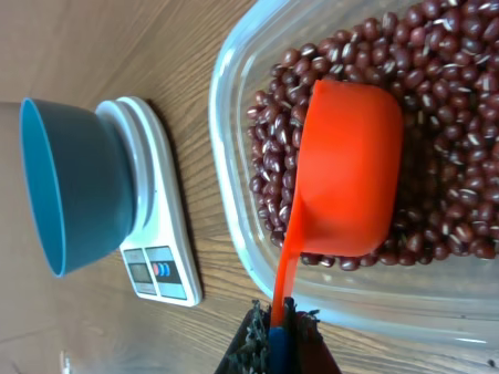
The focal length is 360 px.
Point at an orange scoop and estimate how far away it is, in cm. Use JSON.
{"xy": [351, 142], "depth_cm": 10.5}
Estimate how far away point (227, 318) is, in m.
0.32
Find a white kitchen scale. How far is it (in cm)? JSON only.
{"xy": [156, 253], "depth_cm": 36.1}
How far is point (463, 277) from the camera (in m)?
0.16
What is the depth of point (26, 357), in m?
0.95
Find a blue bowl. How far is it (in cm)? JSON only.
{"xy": [75, 160], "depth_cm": 28.1}
